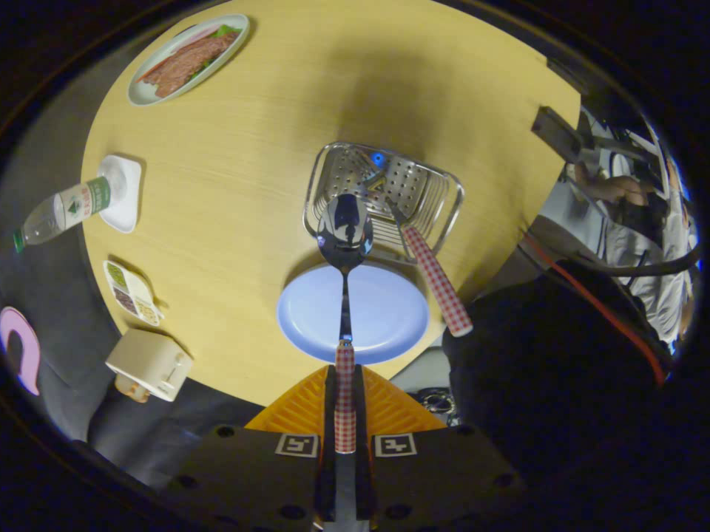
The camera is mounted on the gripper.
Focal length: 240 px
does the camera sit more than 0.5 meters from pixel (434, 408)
yes
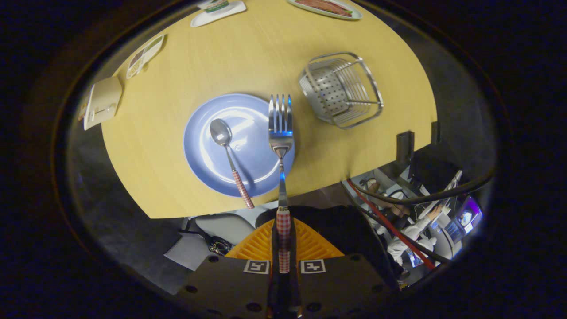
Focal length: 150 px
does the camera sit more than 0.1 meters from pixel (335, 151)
yes
